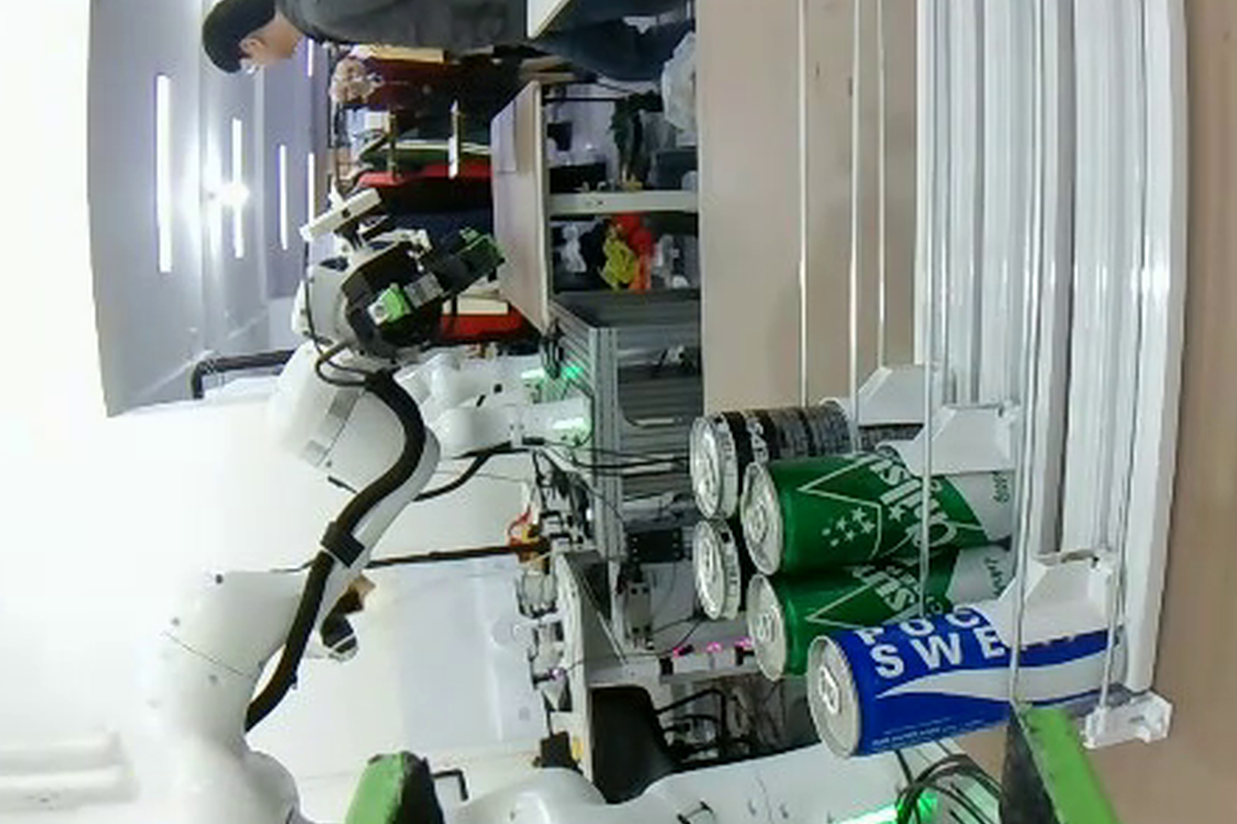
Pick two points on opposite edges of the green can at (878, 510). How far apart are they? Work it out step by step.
True size: about 5.0 cm
Edges: (872, 453), (884, 559)
Size in pixels = sqrt((884 - 872)^2 + (559 - 453)^2) = 107 px
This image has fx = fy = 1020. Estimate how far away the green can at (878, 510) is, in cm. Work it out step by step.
Depth = focal length * true size / size in pixels = 1020 * 5.0 / 107 = 47.7 cm
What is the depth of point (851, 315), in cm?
69.0
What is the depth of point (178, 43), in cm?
422.8
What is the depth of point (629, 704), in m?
3.33
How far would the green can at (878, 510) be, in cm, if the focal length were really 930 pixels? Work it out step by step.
Depth = focal length * true size / size in pixels = 930 * 5.0 / 107 = 43.5 cm
